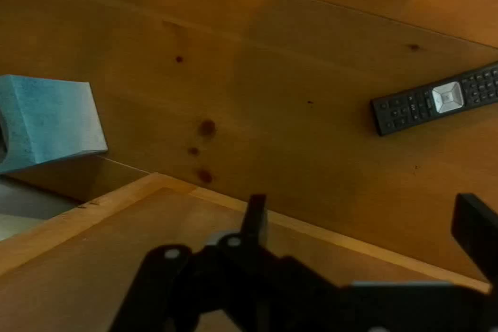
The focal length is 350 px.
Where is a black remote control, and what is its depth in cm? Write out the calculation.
Position in the image: (493, 83)
Opposite edges: (444, 79), (454, 113)
Apparent size = √((454 - 444)² + (113 - 79)²) = 35 px
True size ≈ 4.6 cm
Distance from the camera = focal length × true size / apparent size = 350 × 4.6 / 35 = 46.0 cm
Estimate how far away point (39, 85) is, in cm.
48.0
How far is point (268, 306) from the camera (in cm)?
9.4
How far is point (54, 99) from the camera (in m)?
0.498
